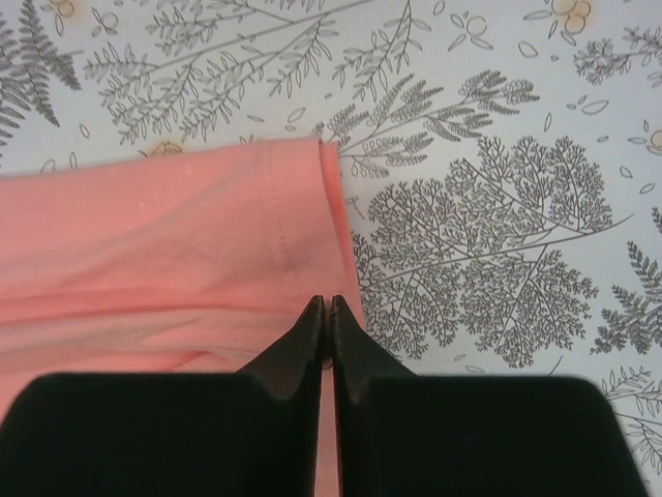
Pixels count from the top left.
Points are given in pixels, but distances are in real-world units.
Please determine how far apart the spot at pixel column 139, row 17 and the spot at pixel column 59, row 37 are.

37 millimeters

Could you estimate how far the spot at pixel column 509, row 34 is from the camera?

171 millimeters

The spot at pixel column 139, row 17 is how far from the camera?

174 millimeters

